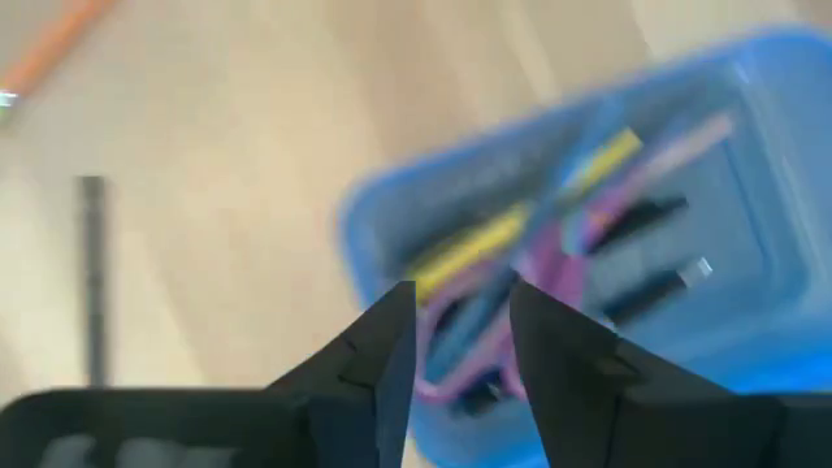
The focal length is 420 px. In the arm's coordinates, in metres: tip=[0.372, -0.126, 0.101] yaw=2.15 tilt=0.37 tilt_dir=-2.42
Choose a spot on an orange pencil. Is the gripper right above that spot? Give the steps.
Orange pencil: pixel (53, 47)
Where the gripper would land: (447, 272)
Error right in the image ~ -0.202 m
Error up in the image ~ 0.114 m
Image right, in the arm's axes = (cos(yaw), sin(yaw)) = (cos(2.15), sin(2.15)) = (-0.547, 0.837)
Image up, in the arm's axes = (-sin(yaw), cos(yaw)) = (-0.837, -0.547)
Move = error right * image right + error up * image up = -0.202 * (-0.547, 0.837) + 0.114 * (-0.837, -0.547) = (0.015, -0.231) m
New position = tip + move = (0.372, -0.126) + (0.015, -0.231) = (0.387, -0.357) m
Length of the move = sqrt(0.015**2 + (-0.231)**2) = 0.231 m
Lined up (within 0.02 m)? 0.231 >= 0.02, so no
